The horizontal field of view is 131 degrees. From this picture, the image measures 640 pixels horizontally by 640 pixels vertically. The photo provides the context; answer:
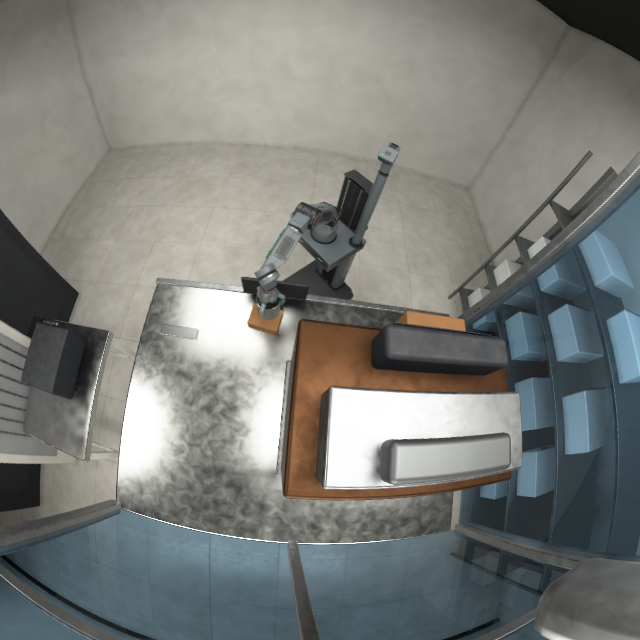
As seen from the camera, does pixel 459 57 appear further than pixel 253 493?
Yes

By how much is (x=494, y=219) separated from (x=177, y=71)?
15.207 feet

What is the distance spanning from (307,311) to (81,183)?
4.215 metres

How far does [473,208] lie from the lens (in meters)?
3.584

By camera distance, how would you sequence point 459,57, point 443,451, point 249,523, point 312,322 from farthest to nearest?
1. point 459,57
2. point 249,523
3. point 312,322
4. point 443,451

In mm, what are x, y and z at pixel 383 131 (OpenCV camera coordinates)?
(854, -2536, 3117)

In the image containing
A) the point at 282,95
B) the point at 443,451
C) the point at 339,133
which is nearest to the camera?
the point at 443,451

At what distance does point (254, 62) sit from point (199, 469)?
12.864 ft

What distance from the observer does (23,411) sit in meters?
1.061

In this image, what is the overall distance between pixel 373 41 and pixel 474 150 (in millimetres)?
2092

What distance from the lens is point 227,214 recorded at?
282.5 centimetres

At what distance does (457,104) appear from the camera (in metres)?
2.515

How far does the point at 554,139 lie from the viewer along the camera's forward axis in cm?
185.9

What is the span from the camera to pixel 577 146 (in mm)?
1567

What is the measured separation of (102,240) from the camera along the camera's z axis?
2.483 meters

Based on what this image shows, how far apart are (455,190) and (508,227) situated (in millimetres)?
1206

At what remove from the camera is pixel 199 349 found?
1344mm

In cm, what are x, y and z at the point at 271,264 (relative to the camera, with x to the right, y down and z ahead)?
(-18.1, -20.7, 102.0)

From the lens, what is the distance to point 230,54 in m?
2.117

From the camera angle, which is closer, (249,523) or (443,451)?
(443,451)

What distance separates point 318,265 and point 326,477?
2038mm

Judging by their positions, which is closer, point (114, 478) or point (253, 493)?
point (253, 493)

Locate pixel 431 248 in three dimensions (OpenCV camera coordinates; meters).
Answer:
(1.316, -0.844, 3.058)
